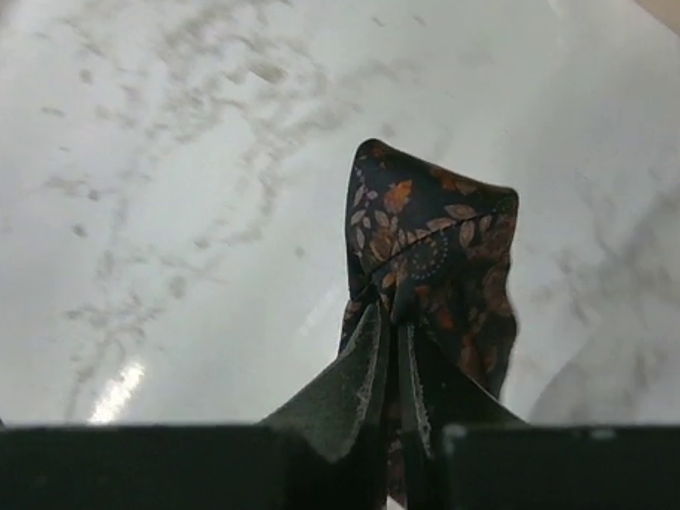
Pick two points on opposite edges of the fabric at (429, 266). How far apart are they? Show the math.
True span ≈ 4.4 cm
Edges: (346, 240), (507, 291)
Span in pixels = √((507 − 346)² + (291 − 240)²) = 169 px
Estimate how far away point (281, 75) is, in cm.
32.5
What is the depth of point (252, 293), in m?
0.320
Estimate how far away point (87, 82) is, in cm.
38.7
